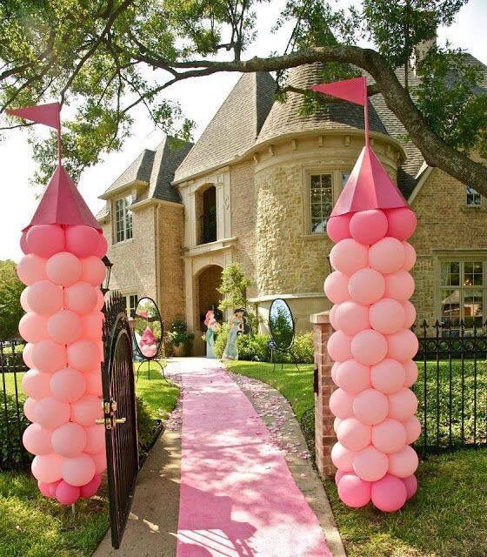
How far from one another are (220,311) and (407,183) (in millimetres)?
9104

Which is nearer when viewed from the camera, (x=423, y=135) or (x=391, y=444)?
(x=391, y=444)

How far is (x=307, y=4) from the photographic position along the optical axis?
9.10 metres

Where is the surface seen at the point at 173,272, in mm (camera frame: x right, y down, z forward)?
(-2917, -236, 19234)

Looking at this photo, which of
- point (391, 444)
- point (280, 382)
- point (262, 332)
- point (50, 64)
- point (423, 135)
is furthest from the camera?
point (262, 332)

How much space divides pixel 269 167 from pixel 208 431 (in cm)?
1068

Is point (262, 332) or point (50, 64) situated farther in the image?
point (262, 332)

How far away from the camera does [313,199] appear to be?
14.9 m

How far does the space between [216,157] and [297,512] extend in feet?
51.5

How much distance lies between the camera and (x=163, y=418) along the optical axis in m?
7.46

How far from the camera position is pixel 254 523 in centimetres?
389

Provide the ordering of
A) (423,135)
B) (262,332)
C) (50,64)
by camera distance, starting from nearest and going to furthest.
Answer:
(423,135) → (50,64) → (262,332)

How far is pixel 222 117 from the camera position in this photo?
19547 mm

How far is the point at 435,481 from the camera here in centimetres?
438

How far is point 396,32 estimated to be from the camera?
820 centimetres

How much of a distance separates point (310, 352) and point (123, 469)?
9562mm

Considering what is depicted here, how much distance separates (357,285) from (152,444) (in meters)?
3.65

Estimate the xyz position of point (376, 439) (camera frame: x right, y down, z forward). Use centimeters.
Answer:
(109, 133, 380)

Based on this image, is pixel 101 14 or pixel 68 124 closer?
pixel 101 14

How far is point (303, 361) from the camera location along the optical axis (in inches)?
525

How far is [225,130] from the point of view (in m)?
18.8

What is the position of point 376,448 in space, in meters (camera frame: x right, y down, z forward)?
(1.11, 1.41, 3.83)

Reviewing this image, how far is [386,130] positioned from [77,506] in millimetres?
14991
